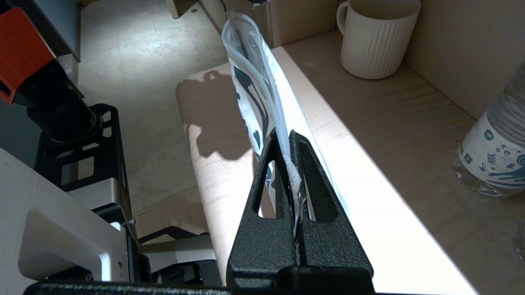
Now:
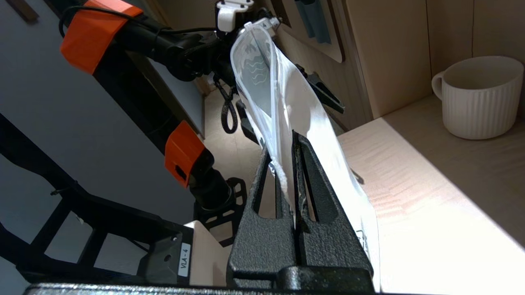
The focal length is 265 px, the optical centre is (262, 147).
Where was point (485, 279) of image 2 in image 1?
[356, 212]
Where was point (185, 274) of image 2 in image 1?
out of view
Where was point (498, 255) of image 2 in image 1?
[369, 189]
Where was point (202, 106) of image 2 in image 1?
[76, 20]
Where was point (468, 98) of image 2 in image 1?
[369, 30]
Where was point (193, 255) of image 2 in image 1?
out of view
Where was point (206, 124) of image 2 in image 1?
[83, 44]
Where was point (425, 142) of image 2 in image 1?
[321, 77]
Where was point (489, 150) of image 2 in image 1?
[376, 90]
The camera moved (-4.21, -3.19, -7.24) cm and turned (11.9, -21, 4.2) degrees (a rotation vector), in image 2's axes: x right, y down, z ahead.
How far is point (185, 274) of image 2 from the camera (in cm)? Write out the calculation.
Match in image 1: out of view, so can't triangulate
Depth ≈ 27.9 cm
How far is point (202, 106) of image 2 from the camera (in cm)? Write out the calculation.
Match in image 1: (76, 20)
Lens distortion: small
With the camera's turn undone = (76, 20) rotated by (-11.9, 21, -4.2) degrees = (197, 104)
Disparity in x = 197 - 202 = -5 px, too small to triangulate
Depth ≈ 326.0 cm
